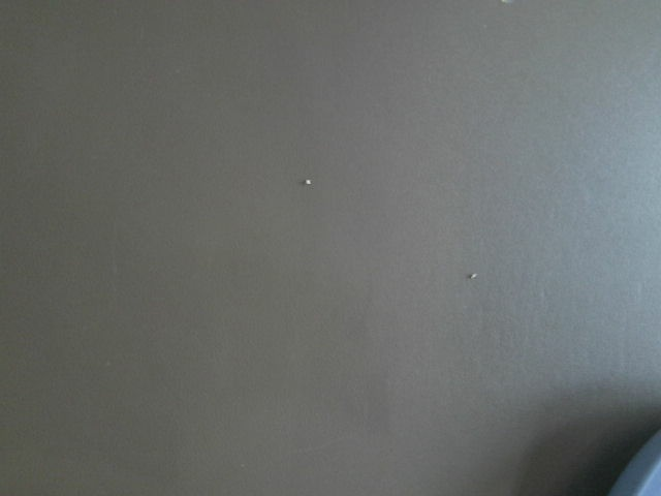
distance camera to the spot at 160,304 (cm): 17
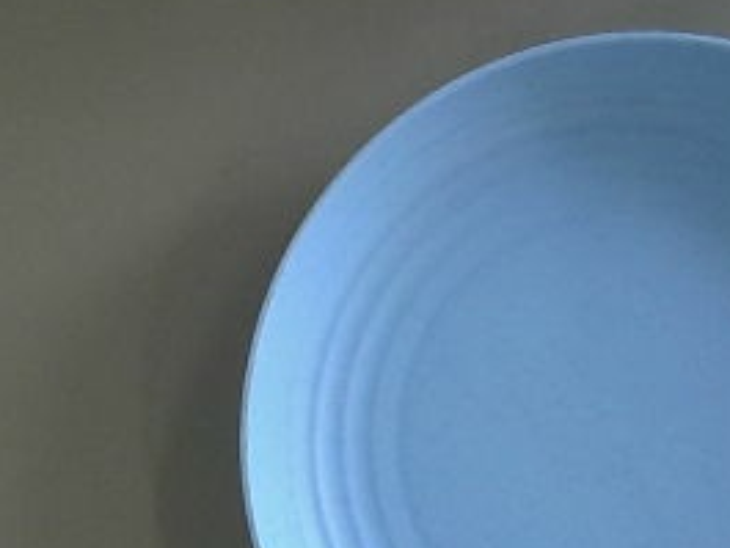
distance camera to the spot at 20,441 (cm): 35
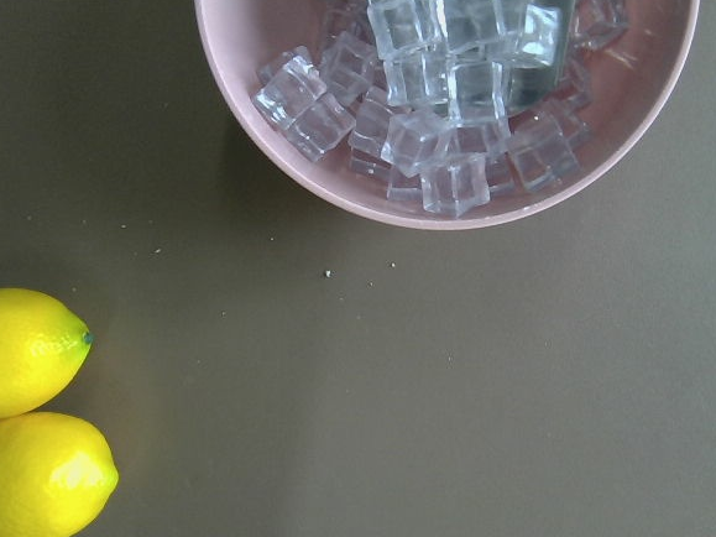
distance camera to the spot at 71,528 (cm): 29
